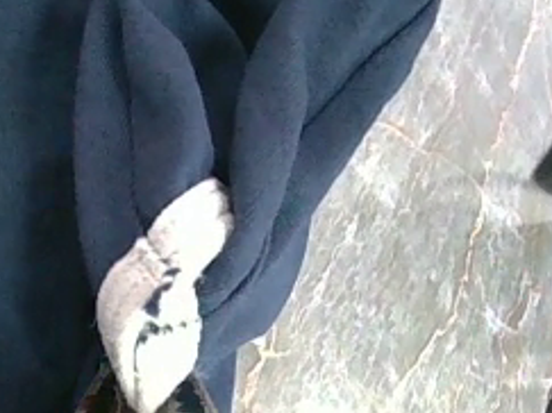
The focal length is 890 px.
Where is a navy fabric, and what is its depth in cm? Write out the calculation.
Location: (244, 60)
Opposite edges: (91, 9), (352, 147)
Size in pixels = √((352 - 91)² + (147 - 9)²) = 295 px
Real size ≈ 4.6 cm
Depth = focal length · real size / size in pixels = 890 · 4.6 / 295 = 13.9 cm
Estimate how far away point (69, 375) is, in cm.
13.5
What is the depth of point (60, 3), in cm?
14.0
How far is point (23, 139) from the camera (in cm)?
13.3
